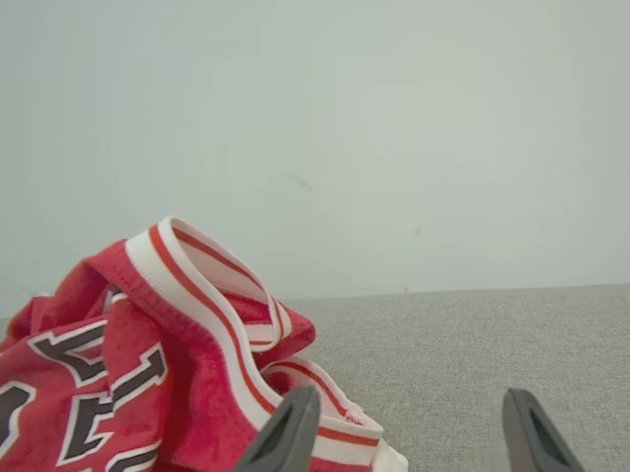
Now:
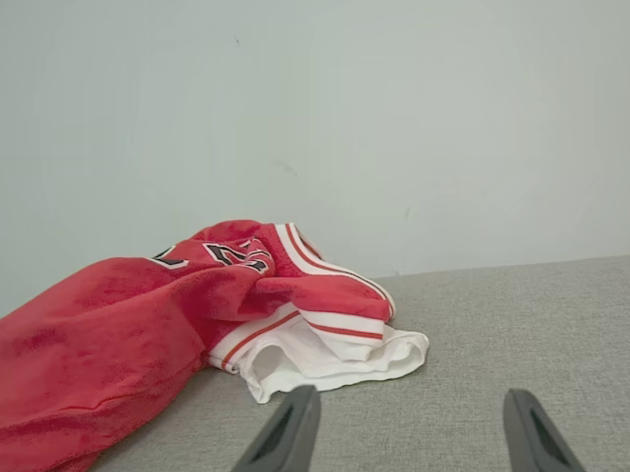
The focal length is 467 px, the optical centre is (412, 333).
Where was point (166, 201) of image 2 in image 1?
[178, 209]
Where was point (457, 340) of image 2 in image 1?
[459, 364]
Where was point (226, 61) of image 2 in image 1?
[244, 76]
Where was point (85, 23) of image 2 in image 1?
[108, 33]
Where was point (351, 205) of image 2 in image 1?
[360, 220]
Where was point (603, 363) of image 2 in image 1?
[602, 394]
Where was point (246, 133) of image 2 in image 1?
[260, 146]
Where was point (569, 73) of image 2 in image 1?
[580, 100]
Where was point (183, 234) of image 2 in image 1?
hidden
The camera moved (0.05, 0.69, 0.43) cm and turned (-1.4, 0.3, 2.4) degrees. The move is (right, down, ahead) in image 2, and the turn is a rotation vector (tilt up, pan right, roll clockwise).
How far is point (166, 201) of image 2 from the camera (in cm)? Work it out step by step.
Match in image 1: (178, 209)
Lens distortion: small
Corrected for the turn = (178, 209) rotated by (1.4, -0.3, -2.4) degrees = (168, 206)
Disparity in y = 206 - 201 = 5 px, too small to triangulate
Depth ~ 69.0 cm
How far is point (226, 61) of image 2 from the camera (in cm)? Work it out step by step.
Match in image 1: (244, 76)
Lens distortion: small
Corrected for the turn = (244, 76) rotated by (1.4, -0.3, -2.4) degrees = (228, 68)
Disparity in y = 68 - 61 = 7 px, too small to triangulate
Depth ~ 58.3 cm
